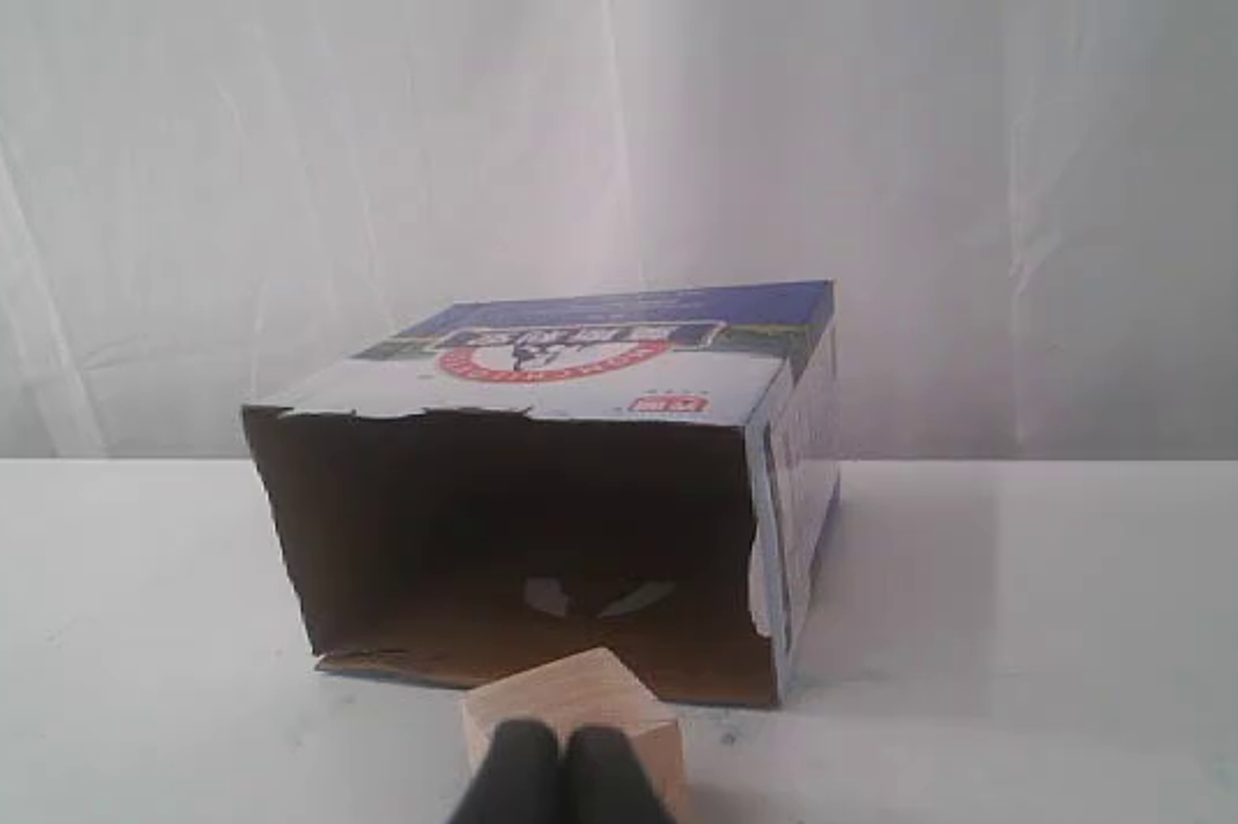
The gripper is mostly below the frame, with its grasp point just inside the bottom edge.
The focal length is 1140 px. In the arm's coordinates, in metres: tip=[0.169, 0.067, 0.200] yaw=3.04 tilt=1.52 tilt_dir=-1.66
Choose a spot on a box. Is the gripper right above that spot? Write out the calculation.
Box: pixel (586, 383)
Where the gripper would land: below the image
Error right in the image ≈ 0.002 m
Error up in the image ≈ 0.382 m
Image right, in the arm's axes = (cos(yaw), sin(yaw)) = (cos(3.04), sin(3.04)) = (-0.995, 0.101)
Image up, in the arm's axes = (-sin(yaw), cos(yaw)) = (-0.101, -0.995)
Move = error right × image right + error up × image up = 0.002 × (-0.995, 0.101) + 0.382 × (-0.101, -0.995) = (-0.041, -0.380) m
New position = tip + move = (0.169, 0.067) + (-0.041, -0.380) = (0.128, -0.313) m
Length of the move = √((-0.041)² + (-0.380)²) = 0.382 m
Lined up (within 0.02 m)? 0.382 ≥ 0.02, so no
